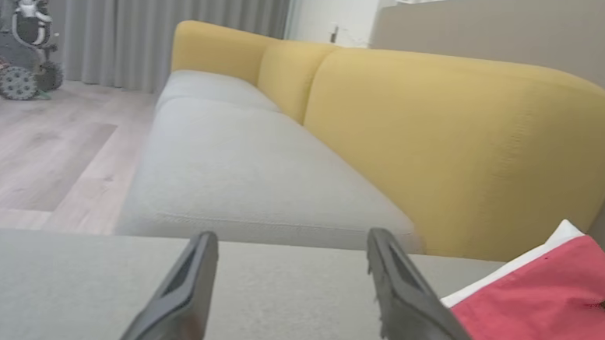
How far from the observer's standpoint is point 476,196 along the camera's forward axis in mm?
708

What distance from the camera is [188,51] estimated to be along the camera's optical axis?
2.705 metres

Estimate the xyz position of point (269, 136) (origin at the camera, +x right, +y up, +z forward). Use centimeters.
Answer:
(-9.6, 9.4, 110.9)

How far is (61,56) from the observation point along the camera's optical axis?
3171 mm

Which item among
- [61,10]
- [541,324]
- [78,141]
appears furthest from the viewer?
[61,10]

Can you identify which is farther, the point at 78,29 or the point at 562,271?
the point at 78,29

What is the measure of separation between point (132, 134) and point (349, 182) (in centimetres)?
164.6

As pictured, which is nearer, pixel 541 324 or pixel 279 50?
pixel 541 324

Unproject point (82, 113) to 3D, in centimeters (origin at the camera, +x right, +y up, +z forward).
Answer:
(-133.9, 34.2, 230.4)

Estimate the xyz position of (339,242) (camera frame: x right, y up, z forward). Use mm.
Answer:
(65, -127, 664)

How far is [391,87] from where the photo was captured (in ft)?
3.439

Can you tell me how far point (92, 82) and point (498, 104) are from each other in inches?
135.32

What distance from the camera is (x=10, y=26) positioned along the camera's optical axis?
7.884 ft

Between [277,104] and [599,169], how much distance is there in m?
1.590

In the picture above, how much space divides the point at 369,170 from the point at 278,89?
46.99 inches

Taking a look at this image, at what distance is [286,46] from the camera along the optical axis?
2.244 meters

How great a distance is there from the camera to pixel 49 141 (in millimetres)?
1723

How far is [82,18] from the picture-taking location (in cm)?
314.9

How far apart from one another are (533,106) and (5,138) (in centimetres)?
195.6

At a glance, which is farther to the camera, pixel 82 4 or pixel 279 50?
pixel 82 4

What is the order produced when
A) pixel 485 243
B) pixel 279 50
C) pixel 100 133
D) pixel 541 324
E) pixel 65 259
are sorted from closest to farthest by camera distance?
1. pixel 541 324
2. pixel 65 259
3. pixel 485 243
4. pixel 100 133
5. pixel 279 50

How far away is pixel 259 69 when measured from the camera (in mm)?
2772

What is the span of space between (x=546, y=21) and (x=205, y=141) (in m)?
0.896
